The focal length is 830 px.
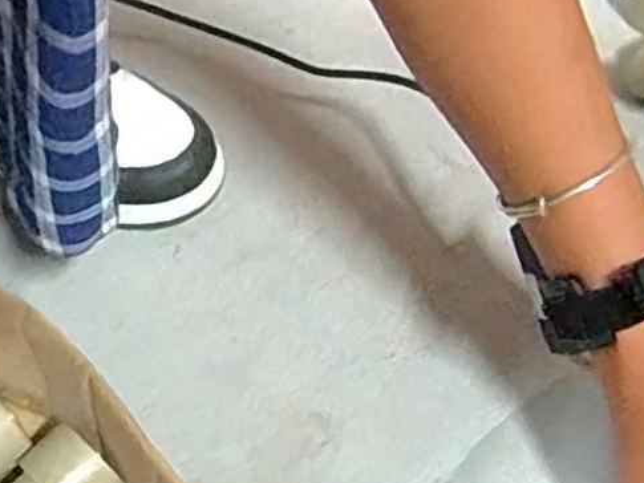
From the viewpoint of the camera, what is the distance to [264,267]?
0.485 m

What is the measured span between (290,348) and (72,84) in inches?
8.69

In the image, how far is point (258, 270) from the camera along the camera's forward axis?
48.4 cm

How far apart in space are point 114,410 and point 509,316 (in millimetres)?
246

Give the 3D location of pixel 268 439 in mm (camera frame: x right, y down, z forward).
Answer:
(-28, 104, 425)

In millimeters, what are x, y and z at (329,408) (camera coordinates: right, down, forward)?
(4, 90, 438)

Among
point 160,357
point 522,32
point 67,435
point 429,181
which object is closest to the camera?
point 522,32

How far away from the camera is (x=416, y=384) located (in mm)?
451

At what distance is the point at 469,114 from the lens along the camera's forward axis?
34.9 centimetres

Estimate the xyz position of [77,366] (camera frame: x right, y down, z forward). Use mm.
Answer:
(-102, 52, 334)

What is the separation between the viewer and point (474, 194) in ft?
1.720

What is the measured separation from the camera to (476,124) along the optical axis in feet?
1.151

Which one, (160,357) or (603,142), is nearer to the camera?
(603,142)

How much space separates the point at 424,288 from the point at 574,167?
157 mm

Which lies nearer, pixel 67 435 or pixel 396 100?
pixel 67 435

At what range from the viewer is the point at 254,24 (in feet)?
2.045

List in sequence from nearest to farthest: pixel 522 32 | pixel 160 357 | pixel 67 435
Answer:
pixel 522 32
pixel 67 435
pixel 160 357

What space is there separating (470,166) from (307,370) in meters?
0.176

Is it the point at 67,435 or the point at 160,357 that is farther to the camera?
the point at 160,357

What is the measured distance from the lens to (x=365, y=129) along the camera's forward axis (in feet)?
1.801

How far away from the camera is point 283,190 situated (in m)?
0.519

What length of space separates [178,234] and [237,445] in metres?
0.139

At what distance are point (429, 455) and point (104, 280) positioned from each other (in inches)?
8.22
